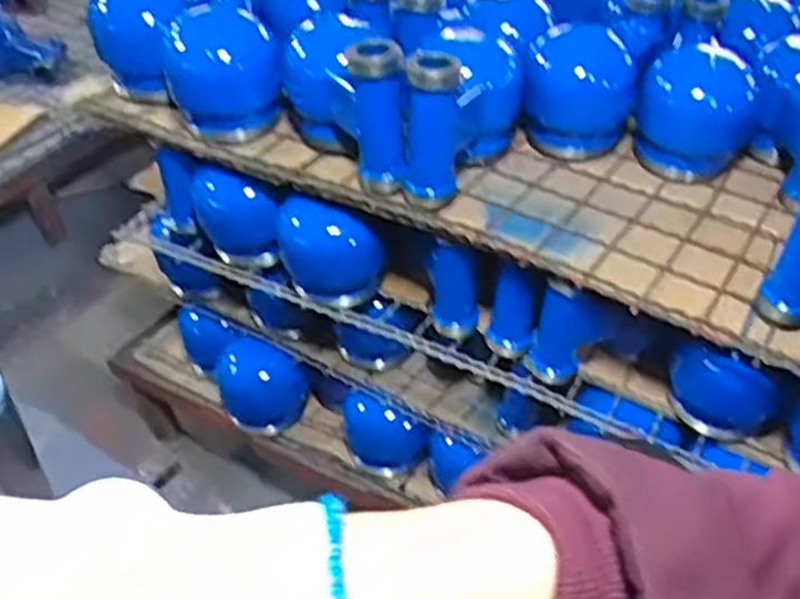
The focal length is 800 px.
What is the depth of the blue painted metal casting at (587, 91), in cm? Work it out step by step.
Endpoints: (580, 22), (580, 159)
True size ~ 12.2 cm
Apparent size = 159 - 22 = 137 px
Distance = focal length * true size / apparent size = 800 * 12.2 / 137 = 71.2 cm
